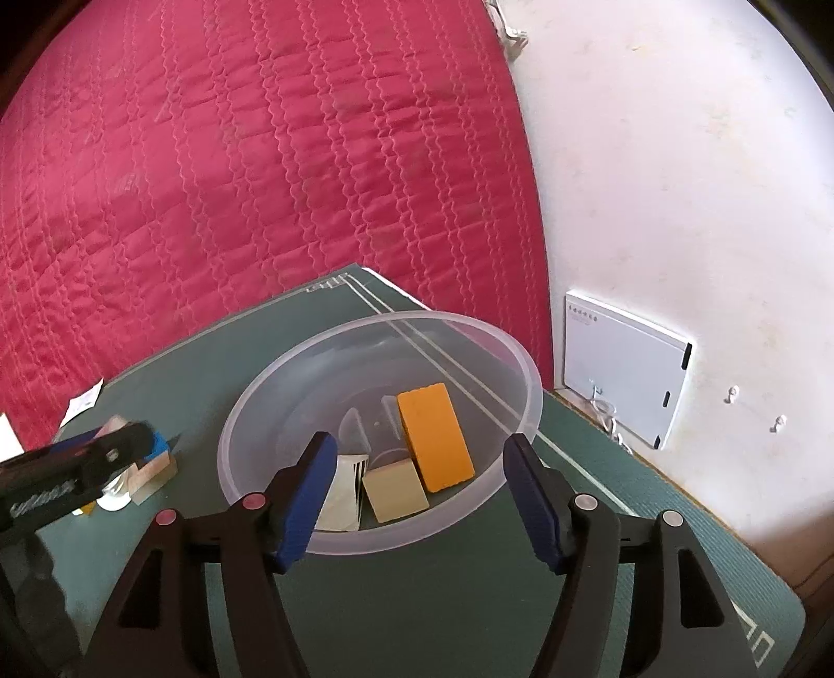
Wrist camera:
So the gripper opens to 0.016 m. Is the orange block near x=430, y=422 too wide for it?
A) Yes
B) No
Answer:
A
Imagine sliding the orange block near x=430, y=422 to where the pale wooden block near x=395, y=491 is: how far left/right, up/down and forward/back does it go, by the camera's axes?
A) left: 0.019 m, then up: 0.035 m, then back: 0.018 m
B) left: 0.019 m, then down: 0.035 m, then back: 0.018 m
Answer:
B
